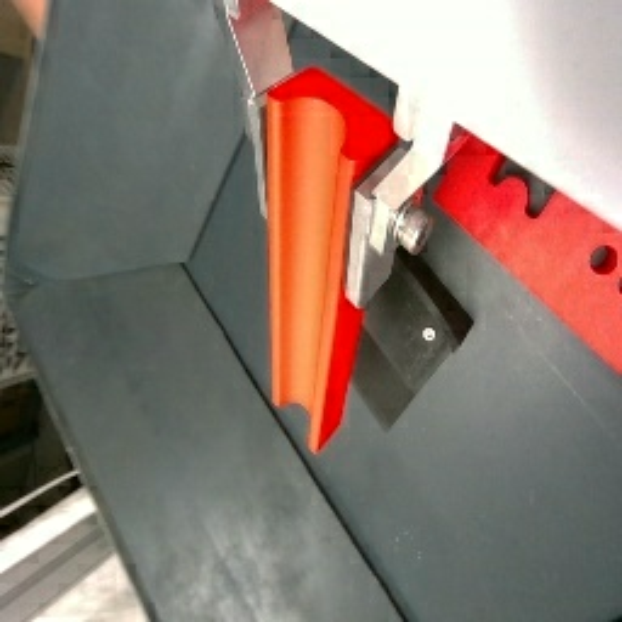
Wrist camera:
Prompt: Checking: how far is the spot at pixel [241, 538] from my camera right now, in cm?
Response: 42.6 cm

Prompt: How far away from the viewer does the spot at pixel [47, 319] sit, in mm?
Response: 499 mm

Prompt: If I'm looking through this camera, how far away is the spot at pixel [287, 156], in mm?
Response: 136 mm

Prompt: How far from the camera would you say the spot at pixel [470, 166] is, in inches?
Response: 11.1 in

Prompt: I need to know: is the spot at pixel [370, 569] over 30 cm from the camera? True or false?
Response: true

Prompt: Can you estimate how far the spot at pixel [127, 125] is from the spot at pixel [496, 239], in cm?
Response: 39.2 cm

